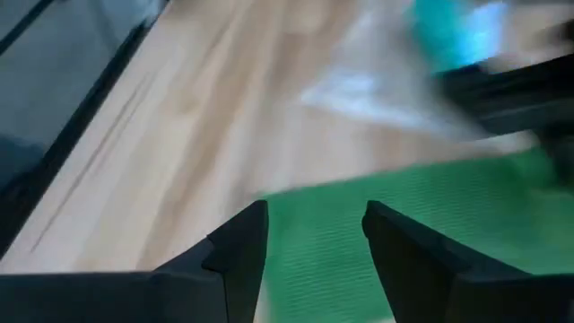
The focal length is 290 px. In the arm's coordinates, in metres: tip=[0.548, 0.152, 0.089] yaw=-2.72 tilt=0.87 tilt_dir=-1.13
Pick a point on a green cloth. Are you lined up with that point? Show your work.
Green cloth: at (491, 201)
Going straight down, the gripper lands at: (311, 262)
Error right in the picture ≈ 0.135 m
Error up in the picture ≈ 0.042 m
Picture right, in the arm's axes = (cos(yaw), sin(yaw)) = (cos(-2.72), sin(-2.72)) = (-0.912, -0.409)
Picture up, in the arm's axes = (-sin(yaw), cos(yaw)) = (0.409, -0.912)
Move = error right × picture right + error up × picture up = 0.135 × (-0.912, -0.409) + 0.042 × (0.409, -0.912) = (-0.106, -0.094) m
New position = tip + move = (0.548, 0.152) + (-0.106, -0.094) = (0.442, 0.058) m
Distance to move = √((-0.106)² + (-0.094)²) = 0.142 m
Lined up (within 0.02 m)? 0.142 ≥ 0.02, so no
